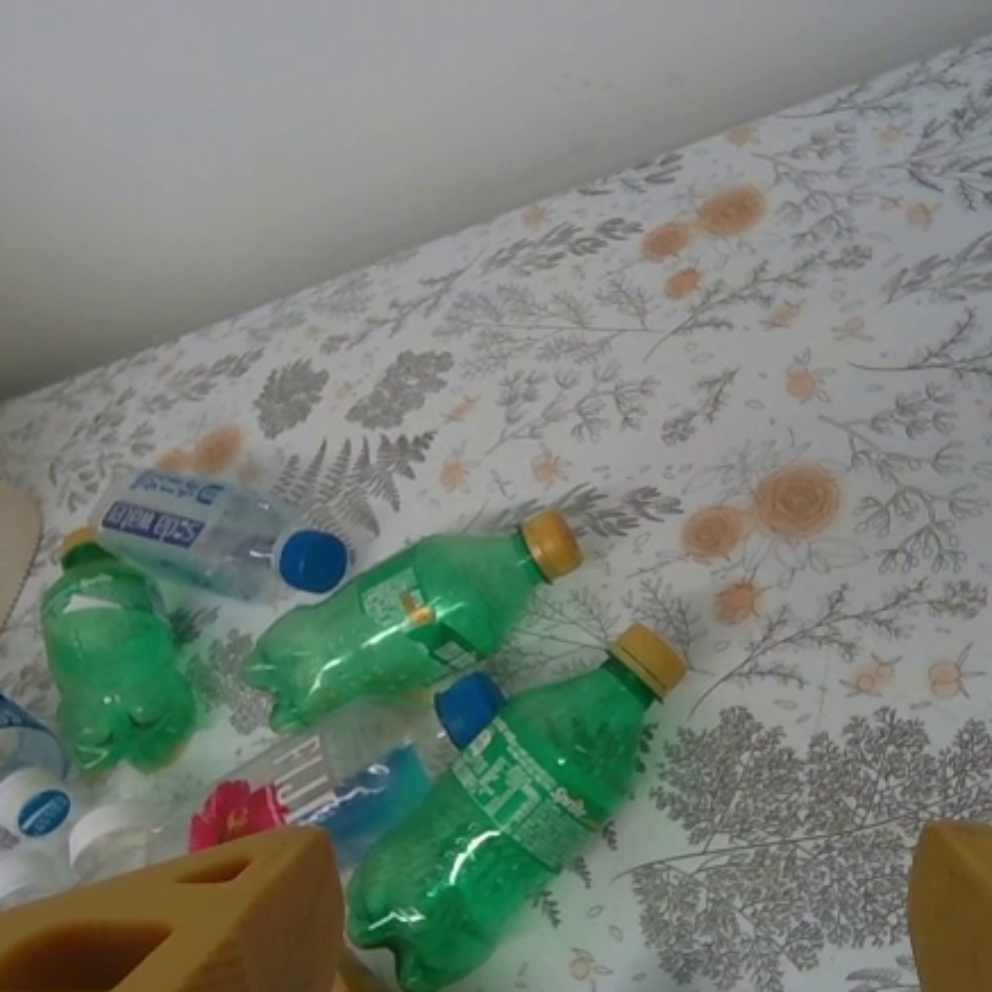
If the floral cloth at 922,396 were pushed directly away from the centre of the photo, which way would it move in the image, right or left?
Right.
If the floral cloth at 922,396 is the target, which direction of camera turn would correct the aim, left or right?
Right.
